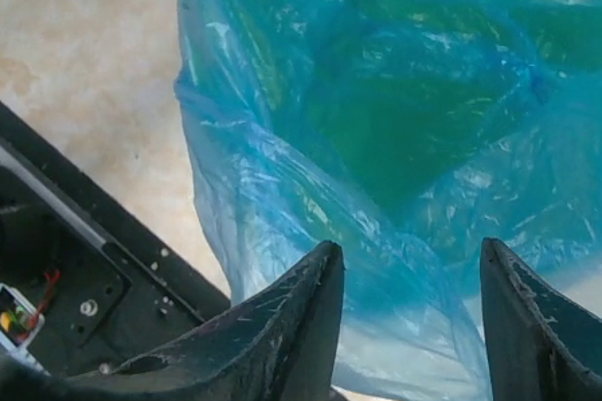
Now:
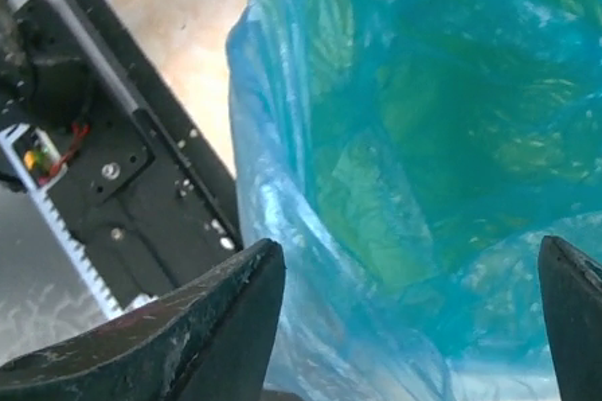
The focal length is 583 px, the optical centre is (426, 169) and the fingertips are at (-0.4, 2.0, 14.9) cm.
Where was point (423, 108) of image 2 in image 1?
[363, 139]
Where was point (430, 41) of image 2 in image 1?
[354, 84]
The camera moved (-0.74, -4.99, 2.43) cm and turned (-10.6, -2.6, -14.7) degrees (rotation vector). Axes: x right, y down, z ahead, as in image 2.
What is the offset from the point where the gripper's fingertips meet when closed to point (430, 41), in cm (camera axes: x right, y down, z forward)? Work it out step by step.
Same point in image 1: (354, 84)
Lens distortion: small
With the camera's turn undone = (354, 84) rotated by (10.6, 2.6, 14.7) degrees = (417, -42)
Disparity in y = -42 - 41 = -83 px
Pixels from centre = -42 - 169 = -211 px
Depth = (focal length * move down - pixels from centre * move ahead) / disparity = (583 * (-4.99) - (-211) * 2.43) / (-83) = (-2909.17 - (-512.73)) / (-83) = -2396.44 / (-83) = 28.9 cm
Right of the camera = (x - centre x) * depth / focal length = (430 - 426) * 28.9 / 583 = 0.2 cm
Down from the camera = (y - centre y) * depth / focal length = (41 - 169) * 28.9 / 583 = -6.3 cm
Offset = (right, down, depth) - fingertips = (0.2, -6.3, 28.9) - (-0.4, 2.0, 14.9) = (0.6, -8.3, 14.0) cm
Would closing now pinch that exact spot? no
